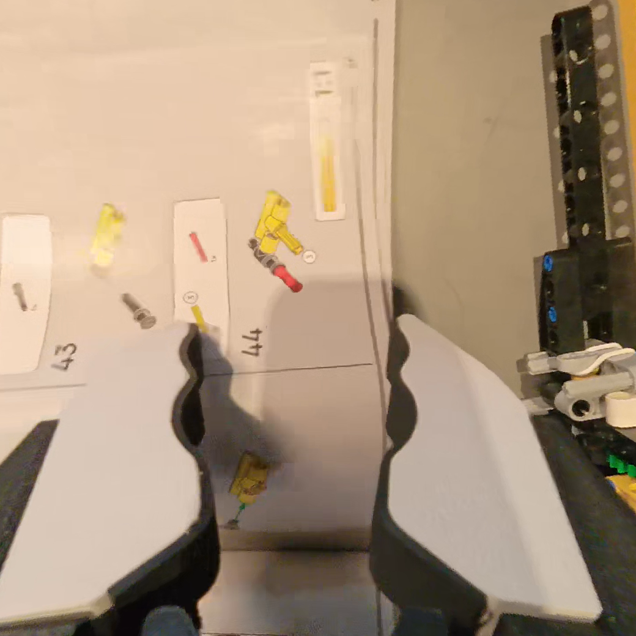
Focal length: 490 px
Prompt: Camera-wise, pixel column 381, row 99 or pixel column 183, row 328, which is closer?
Response: pixel column 183, row 328

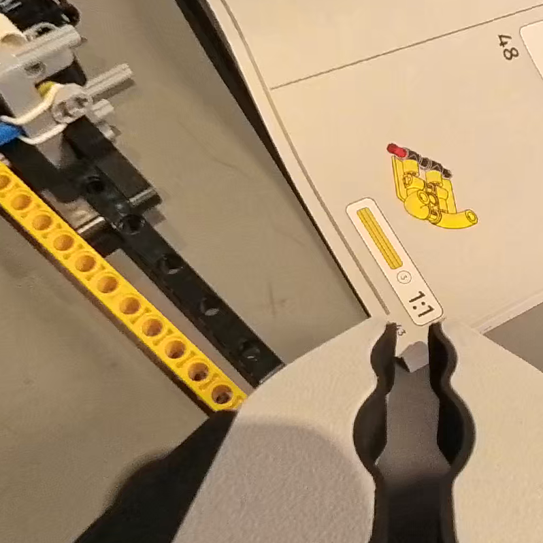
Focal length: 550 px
Prompt: Camera-wise, pixel column 271, row 427 or pixel column 64, row 84, which is closer?
Response: pixel column 271, row 427

